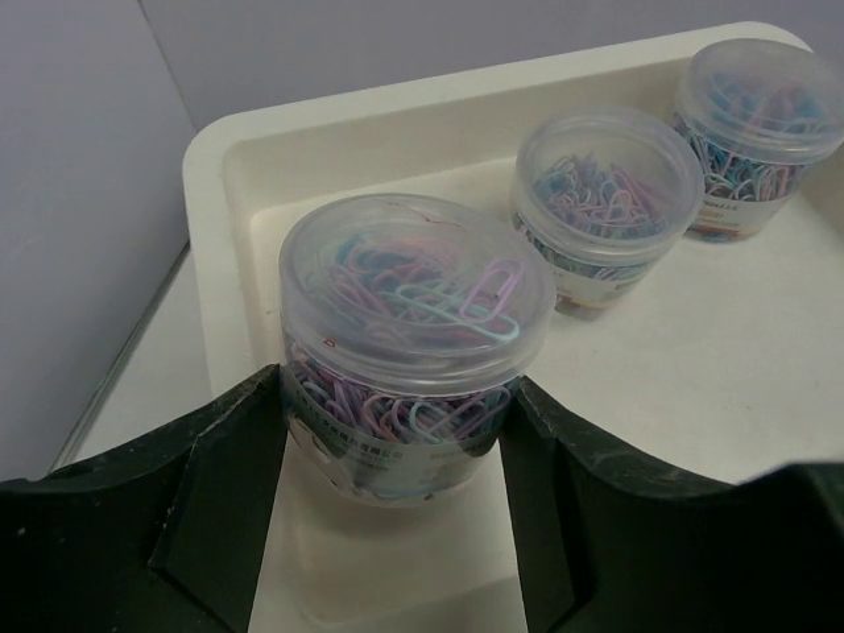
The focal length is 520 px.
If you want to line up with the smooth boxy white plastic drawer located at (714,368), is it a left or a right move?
Right
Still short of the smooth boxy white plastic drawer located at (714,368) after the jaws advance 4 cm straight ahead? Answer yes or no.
No
